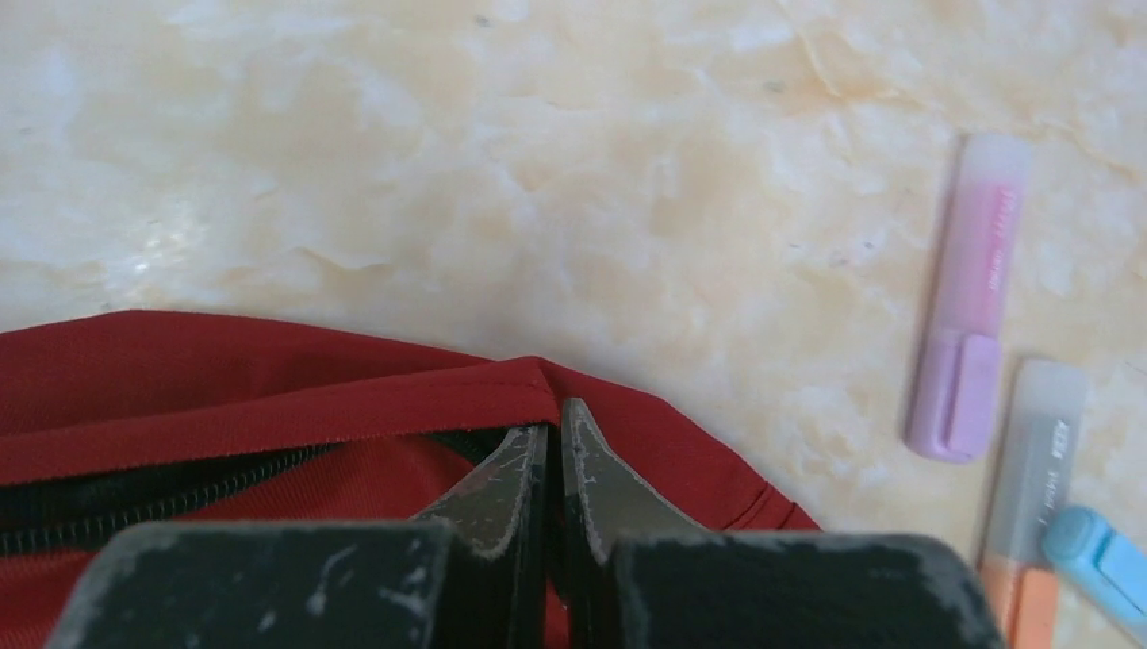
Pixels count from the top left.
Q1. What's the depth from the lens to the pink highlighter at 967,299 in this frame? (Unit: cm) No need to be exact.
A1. about 20 centimeters

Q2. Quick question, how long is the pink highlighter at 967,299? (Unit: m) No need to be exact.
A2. about 0.12 meters

